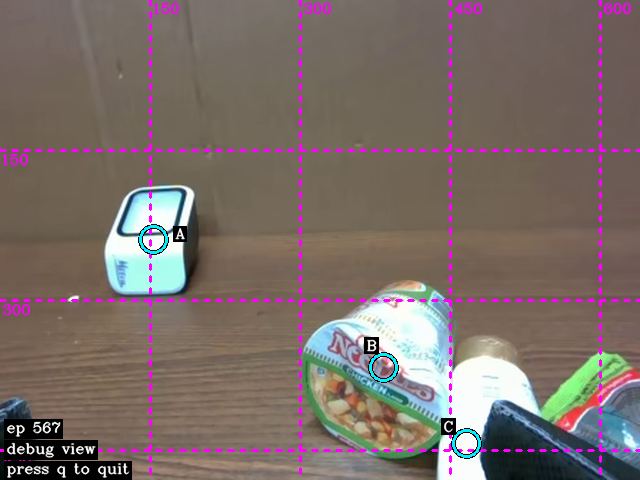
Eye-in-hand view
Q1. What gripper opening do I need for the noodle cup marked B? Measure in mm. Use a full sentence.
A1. From the image, the width of the noodle cup marked B is estimated at 94mm.

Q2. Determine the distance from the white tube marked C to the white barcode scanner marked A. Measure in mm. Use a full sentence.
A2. The actual distance between the white tube marked C and the white barcode scanner marked A is close to 356mm.

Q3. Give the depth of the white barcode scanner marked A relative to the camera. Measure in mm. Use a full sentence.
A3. The white barcode scanner marked A lies at roughly 502mm from the camera.

